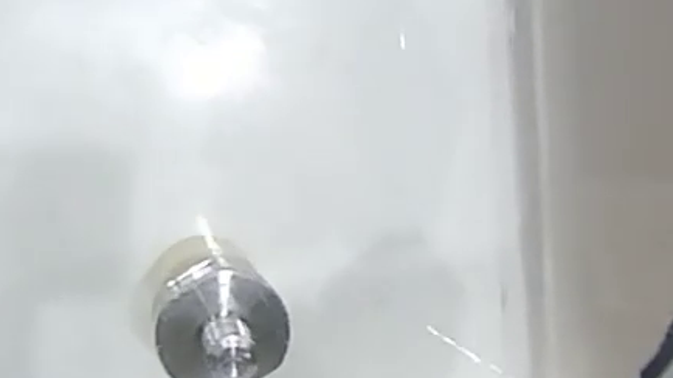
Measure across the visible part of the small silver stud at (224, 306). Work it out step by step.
Actual size ≈ 2.4 cm
Edge pixels: (157, 352), (265, 280)
Size in the image = √((265 - 157)² + (352 - 280)²) = 130 px
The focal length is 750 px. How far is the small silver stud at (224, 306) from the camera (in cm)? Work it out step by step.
Depth = focal length · actual size / size in the image = 750 · 2.4 / 130 = 13.8 cm
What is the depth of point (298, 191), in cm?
18.2
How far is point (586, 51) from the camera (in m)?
0.167
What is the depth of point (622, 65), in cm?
15.7
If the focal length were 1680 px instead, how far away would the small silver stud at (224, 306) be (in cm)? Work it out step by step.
Depth = focal length · actual size / size in the image = 1680 · 2.4 / 130 = 31.0 cm
